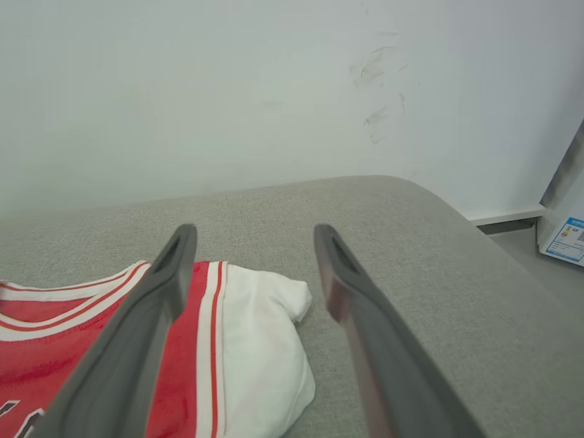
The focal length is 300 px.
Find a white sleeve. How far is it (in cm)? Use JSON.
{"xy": [267, 371], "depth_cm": 19.1}
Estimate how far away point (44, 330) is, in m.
0.228
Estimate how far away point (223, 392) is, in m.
0.188
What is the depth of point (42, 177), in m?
0.561
